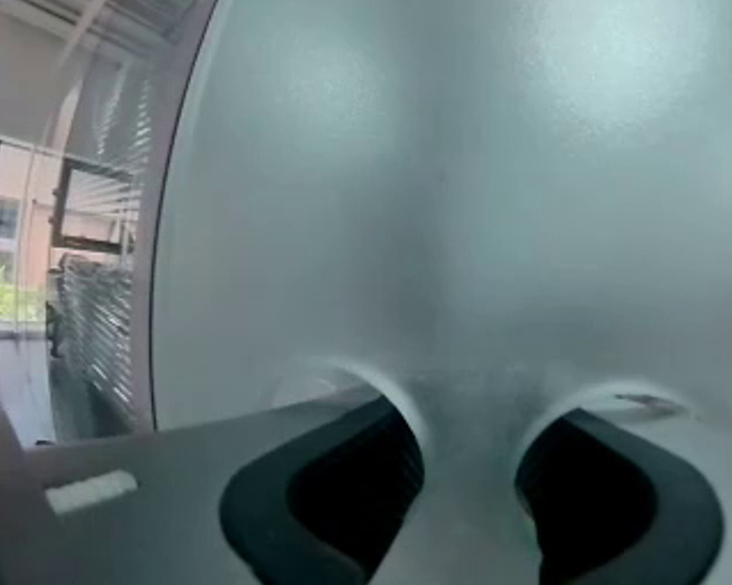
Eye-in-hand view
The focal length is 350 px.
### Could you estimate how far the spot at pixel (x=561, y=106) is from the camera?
19.5cm

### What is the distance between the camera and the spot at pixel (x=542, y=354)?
21.2cm

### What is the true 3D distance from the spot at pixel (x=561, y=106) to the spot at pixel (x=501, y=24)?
9.8cm

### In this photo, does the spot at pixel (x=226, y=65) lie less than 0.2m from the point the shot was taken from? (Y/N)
N

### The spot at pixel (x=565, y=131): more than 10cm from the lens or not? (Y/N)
Y

